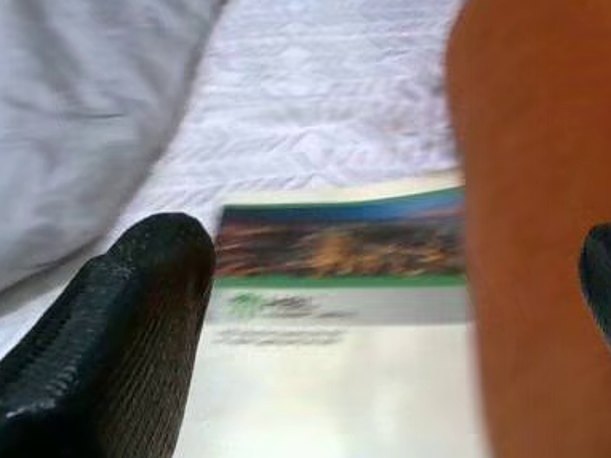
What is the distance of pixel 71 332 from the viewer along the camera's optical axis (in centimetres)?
6.9

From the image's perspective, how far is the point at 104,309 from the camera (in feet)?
0.24

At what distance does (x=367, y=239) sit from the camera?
0.48m

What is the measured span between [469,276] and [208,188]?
255mm

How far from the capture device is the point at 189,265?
0.09 meters

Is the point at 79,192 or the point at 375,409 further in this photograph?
the point at 79,192

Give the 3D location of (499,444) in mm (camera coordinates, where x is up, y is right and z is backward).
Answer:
(-113, 102, -335)

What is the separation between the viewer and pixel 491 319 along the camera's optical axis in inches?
13.88

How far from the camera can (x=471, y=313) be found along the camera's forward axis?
41.3 centimetres

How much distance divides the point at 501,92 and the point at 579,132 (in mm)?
105

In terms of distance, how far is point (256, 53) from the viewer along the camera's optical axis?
0.75 metres

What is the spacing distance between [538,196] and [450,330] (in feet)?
0.40

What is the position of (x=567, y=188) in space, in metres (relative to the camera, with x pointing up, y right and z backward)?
(0.020, 0.130, -0.308)

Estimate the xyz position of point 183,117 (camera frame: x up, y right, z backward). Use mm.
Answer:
(113, -122, -660)

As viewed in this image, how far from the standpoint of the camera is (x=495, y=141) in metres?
0.40

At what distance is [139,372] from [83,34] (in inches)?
30.51

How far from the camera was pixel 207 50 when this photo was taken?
770 mm

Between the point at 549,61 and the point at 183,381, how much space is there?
34.4cm

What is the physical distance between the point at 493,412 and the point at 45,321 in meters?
0.32

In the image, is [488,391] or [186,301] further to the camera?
[488,391]

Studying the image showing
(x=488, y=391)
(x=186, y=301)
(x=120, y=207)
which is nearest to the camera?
(x=186, y=301)

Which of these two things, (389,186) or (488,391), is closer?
(488,391)

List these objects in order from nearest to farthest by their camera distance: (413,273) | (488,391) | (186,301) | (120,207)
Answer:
(186,301) < (488,391) < (413,273) < (120,207)
